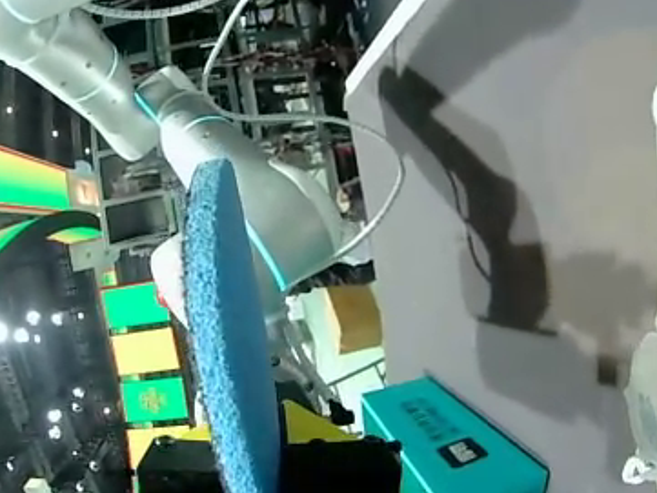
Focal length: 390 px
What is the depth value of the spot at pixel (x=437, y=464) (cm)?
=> 41.8 centimeters
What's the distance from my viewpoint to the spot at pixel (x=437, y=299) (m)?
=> 0.629 meters
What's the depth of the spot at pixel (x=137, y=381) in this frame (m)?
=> 6.604 meters
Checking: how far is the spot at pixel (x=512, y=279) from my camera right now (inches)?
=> 16.6 inches
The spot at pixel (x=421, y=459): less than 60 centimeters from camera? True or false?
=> True
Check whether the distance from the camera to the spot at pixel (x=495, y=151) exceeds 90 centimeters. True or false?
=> False
